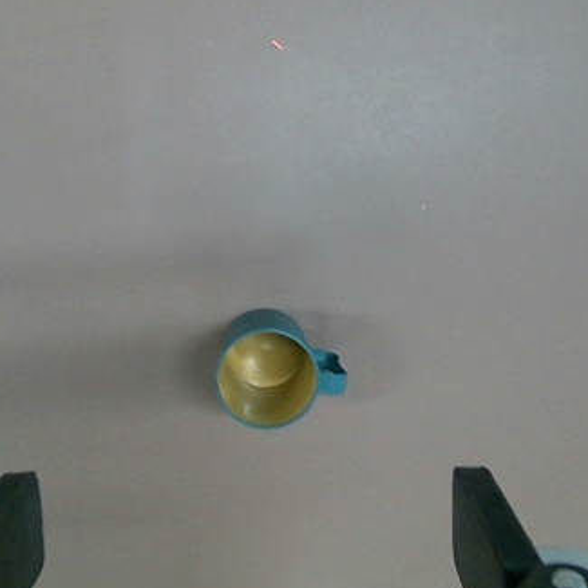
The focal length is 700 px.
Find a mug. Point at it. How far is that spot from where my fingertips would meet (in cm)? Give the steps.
Where the fingertips would meet: pixel (247, 482), depth ≈ 16.4 cm
Mug: pixel (272, 377), depth ≈ 63.8 cm
Forward = object depth - fingertip depth = 63.8 - 16.4 = 47.4 cm
Right of the fingertips ≈ -0.9 cm
Down from the fingertips ≈ 7.7 cm
Straight-line distance = √(forward² + right² + down²) = √(47.4² + (-0.9)² + 7.7²) = 48.0 cm
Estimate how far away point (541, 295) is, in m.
0.649
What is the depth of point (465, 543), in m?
0.141
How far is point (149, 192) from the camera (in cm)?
62.6
